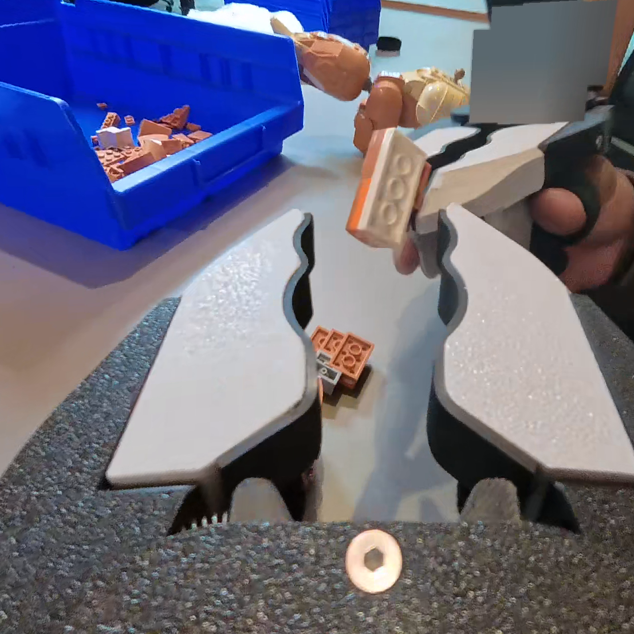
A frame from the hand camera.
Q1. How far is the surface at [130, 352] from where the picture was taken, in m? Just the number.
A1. 0.087

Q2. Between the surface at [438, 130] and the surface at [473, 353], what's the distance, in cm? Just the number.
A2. 16.7

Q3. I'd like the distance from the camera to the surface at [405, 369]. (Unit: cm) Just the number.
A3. 24.4

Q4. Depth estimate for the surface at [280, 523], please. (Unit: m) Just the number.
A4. 0.058

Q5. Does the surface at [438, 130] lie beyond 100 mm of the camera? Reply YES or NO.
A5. YES

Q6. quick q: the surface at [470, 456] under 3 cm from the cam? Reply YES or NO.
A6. NO

